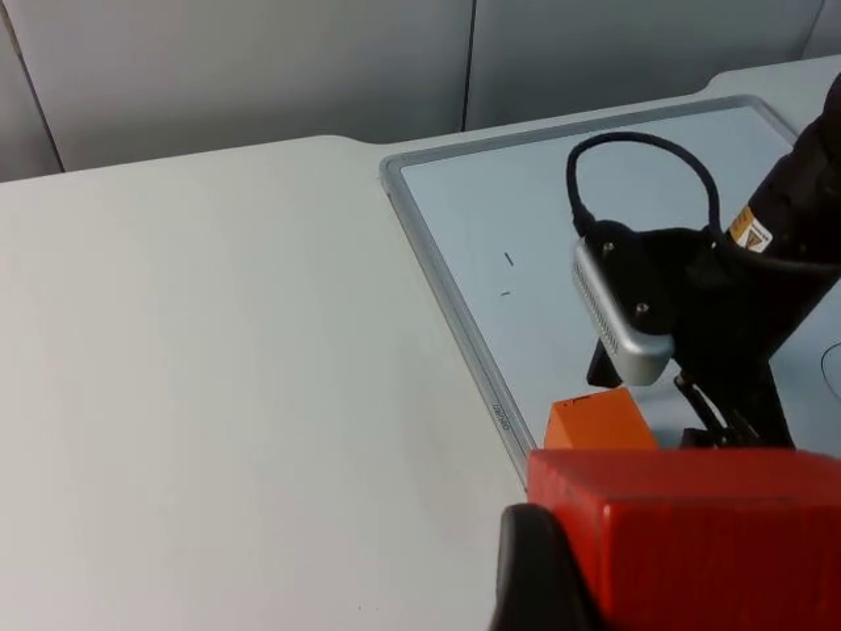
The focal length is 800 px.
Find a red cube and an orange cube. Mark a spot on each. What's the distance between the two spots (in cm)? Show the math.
Red cube: pixel (682, 526), depth ≈ 9.9 cm
Orange cube: pixel (599, 423), depth ≈ 48.4 cm
Difference across the image ≈ 8.0 cm
Depth difference = 48.4 - 9.9 = 38.5 cm
Distance = √(difference across the image² + depth difference²) = √(8.0² + 38.5²) = 39.3 cm
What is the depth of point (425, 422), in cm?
55.3
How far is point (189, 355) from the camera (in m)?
0.586
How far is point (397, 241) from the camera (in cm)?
67.6
